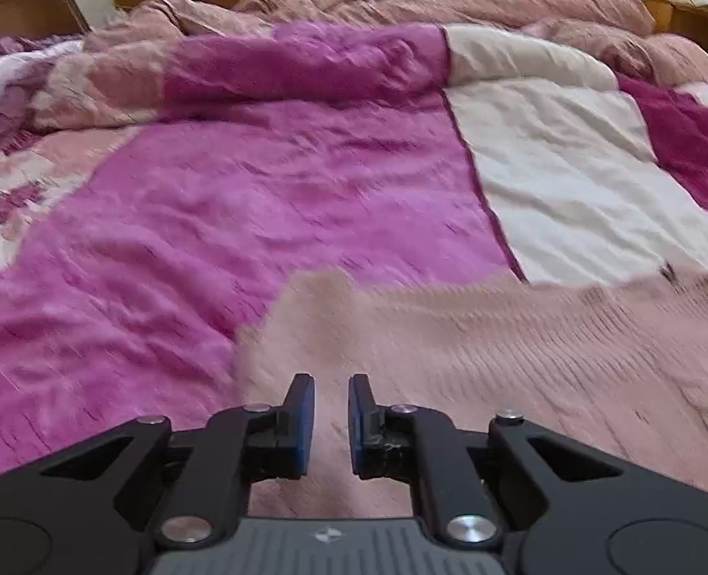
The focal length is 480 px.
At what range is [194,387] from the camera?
234 mm

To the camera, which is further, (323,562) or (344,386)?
(344,386)

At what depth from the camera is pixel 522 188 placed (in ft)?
1.396

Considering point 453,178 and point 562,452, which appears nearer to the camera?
point 562,452

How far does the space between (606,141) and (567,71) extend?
148 millimetres

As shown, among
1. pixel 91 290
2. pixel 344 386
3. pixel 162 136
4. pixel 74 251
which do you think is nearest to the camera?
pixel 344 386

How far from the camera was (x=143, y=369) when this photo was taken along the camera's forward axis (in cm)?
24.4

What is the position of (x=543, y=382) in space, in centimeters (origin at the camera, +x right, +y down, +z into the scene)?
(9.4, 4.7, 22.3)

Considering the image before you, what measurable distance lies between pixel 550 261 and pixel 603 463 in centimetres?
29.2

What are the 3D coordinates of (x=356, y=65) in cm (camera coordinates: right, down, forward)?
(0.6, -28.8, 57.9)

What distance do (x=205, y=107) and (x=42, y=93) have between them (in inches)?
10.76

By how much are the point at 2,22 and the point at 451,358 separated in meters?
1.498

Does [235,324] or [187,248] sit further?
[187,248]

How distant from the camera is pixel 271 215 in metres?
0.375

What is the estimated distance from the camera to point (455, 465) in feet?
0.262

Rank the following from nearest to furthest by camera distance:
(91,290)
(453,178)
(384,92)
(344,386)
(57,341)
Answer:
(344,386), (57,341), (91,290), (453,178), (384,92)

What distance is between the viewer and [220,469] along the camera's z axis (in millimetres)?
75

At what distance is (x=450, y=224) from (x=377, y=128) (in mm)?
221

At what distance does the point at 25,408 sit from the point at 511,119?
0.590 metres

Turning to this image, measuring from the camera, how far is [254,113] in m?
0.564

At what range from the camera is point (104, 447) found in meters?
0.081

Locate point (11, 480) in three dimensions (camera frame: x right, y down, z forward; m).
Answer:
(-0.056, 0.033, 0.060)

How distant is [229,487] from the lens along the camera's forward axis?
70mm
